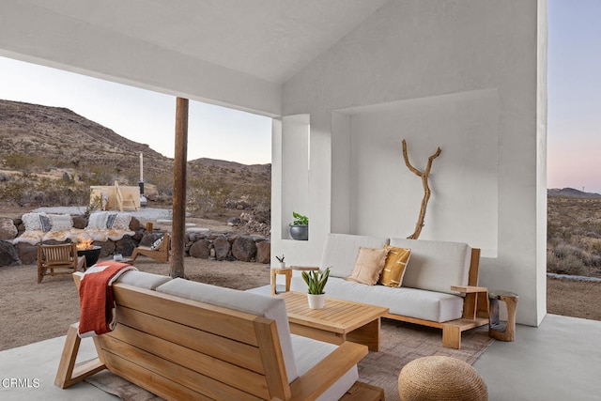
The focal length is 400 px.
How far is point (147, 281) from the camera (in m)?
2.26
